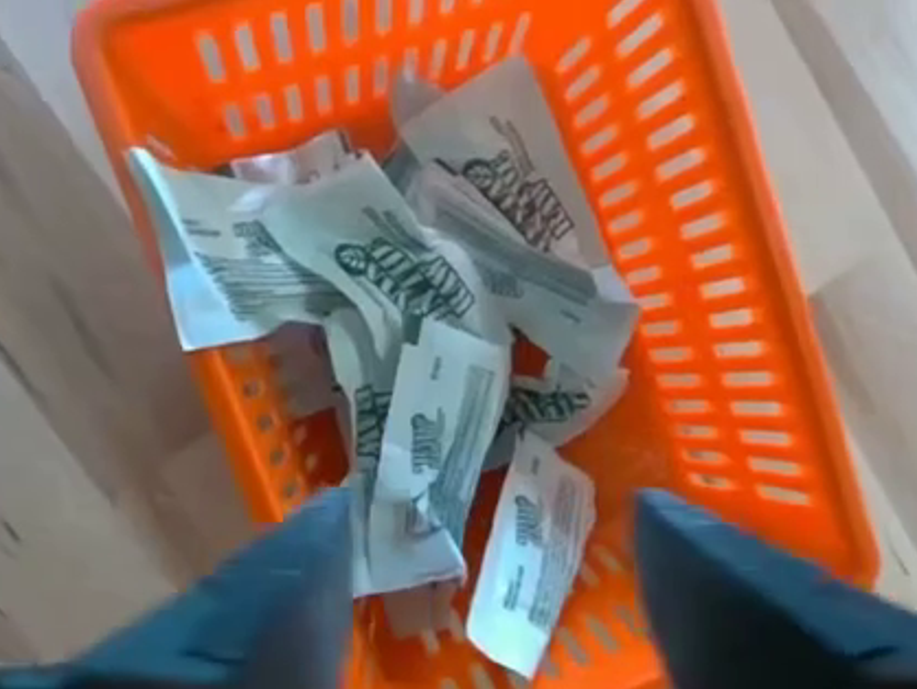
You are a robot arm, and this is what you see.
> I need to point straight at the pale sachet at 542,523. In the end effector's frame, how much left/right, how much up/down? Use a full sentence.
Aligning the claw with the pale sachet at 542,523 in the gripper frame takes 1.5 cm right and 3.1 cm down.
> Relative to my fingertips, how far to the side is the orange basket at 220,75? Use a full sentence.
The left/right gap between the gripper fingers and the orange basket at 220,75 measures 5.3 cm left.
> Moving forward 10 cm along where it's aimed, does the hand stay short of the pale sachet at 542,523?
no
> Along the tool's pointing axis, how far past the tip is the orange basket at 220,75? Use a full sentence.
The approach-axis offset between the TCP and the orange basket at 220,75 is 5.8 cm.
